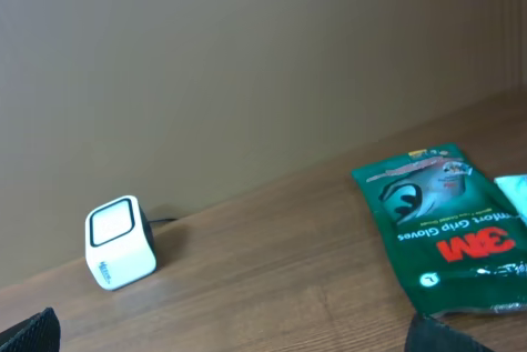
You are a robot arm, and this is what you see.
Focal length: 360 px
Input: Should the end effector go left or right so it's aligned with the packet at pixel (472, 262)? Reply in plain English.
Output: Aligning the TCP with the packet at pixel (472, 262) requires a shift to the right.
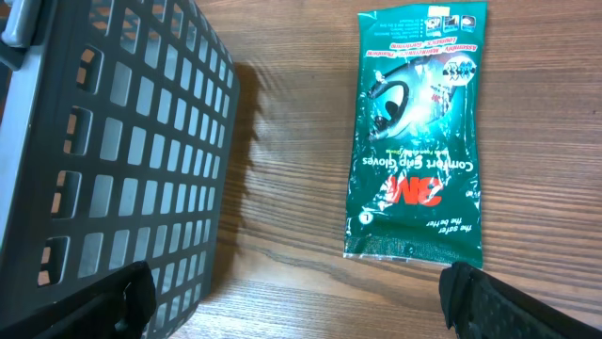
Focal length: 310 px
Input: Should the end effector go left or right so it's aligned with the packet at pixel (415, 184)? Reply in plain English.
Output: Aligning the TCP with the packet requires a shift to the right.
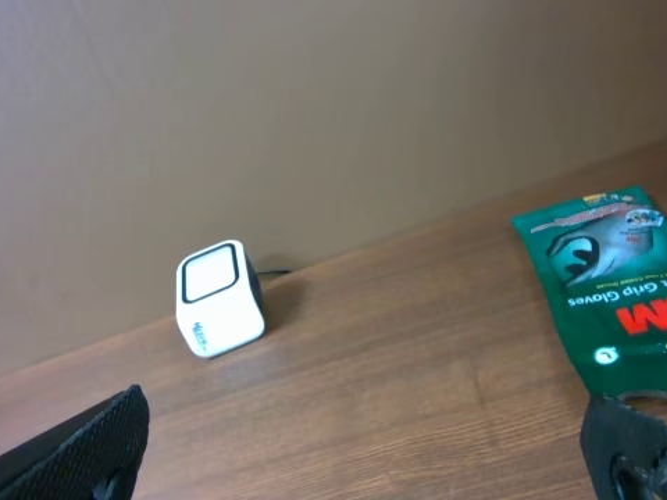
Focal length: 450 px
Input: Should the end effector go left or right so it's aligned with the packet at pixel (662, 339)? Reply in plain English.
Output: Aligning the TCP with the packet at pixel (662, 339) requires a shift to the right.
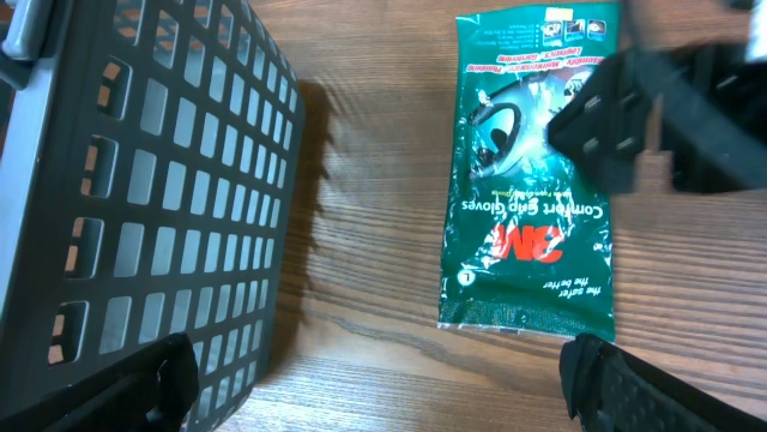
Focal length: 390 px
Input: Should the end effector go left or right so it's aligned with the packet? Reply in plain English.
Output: Aligning the TCP with the packet requires a shift to the right.
